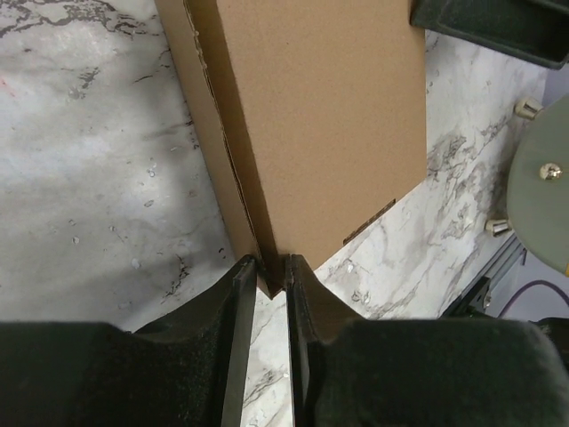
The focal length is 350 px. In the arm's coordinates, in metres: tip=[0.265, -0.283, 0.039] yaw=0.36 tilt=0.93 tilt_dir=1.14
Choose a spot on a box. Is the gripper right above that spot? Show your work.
Box: pixel (305, 91)
Going straight down, the gripper lands at: (270, 261)
Gap right in the picture ≈ 0.010 m
Gap up in the picture ≈ 0.069 m
Picture right, in the arm's axes = (cos(yaw), sin(yaw)) = (cos(0.36), sin(0.36)) = (0.936, 0.352)
Picture up, in the arm's axes = (-sin(yaw), cos(yaw)) = (-0.352, 0.936)
Move = gap right × picture right + gap up × picture up = 0.010 × (0.936, 0.352) + 0.069 × (-0.352, 0.936) = (-0.015, 0.068) m
Target = tip + move = (0.265, -0.283) + (-0.015, 0.068) = (0.250, -0.215) m
Length of the move = √((-0.015)² + 0.068²) = 0.070 m
Lined up (within 0.02 m)? 0.070 ≥ 0.02, so no
